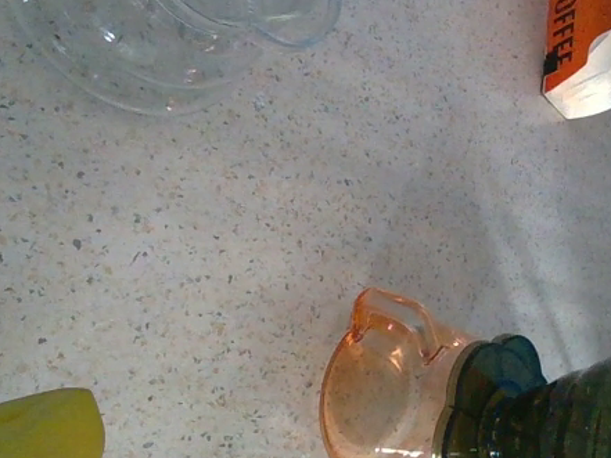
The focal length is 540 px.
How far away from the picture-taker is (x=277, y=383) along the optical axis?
28.7 cm

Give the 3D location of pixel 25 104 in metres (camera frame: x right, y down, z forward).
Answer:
(-0.110, -0.049, 0.222)

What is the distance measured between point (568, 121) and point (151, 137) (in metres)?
0.433

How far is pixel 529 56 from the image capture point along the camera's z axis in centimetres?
47.7

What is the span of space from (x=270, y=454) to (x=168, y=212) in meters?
0.135

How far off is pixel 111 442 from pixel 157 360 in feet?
0.121

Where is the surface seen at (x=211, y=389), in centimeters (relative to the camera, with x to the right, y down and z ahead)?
(-4.4, 7.7, 26.4)

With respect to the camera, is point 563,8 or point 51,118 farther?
point 563,8

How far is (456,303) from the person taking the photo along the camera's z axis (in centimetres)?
38.6

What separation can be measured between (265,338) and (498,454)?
0.126m

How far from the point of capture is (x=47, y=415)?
84 mm

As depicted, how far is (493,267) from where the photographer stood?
0.420 metres

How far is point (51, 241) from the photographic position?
225 mm

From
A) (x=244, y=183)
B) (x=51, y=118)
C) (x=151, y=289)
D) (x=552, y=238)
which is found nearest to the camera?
(x=51, y=118)

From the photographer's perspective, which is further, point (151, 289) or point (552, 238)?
point (552, 238)

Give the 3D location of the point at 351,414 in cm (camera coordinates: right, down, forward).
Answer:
(2.6, 10.3, 30.0)

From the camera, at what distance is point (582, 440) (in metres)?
0.185

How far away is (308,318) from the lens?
302 mm

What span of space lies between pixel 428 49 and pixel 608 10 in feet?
0.633

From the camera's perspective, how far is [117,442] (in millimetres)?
236

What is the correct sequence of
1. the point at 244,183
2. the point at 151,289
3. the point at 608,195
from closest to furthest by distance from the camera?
1. the point at 151,289
2. the point at 244,183
3. the point at 608,195

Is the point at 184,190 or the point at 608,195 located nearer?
the point at 184,190

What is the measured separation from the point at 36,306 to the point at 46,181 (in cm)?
4.9
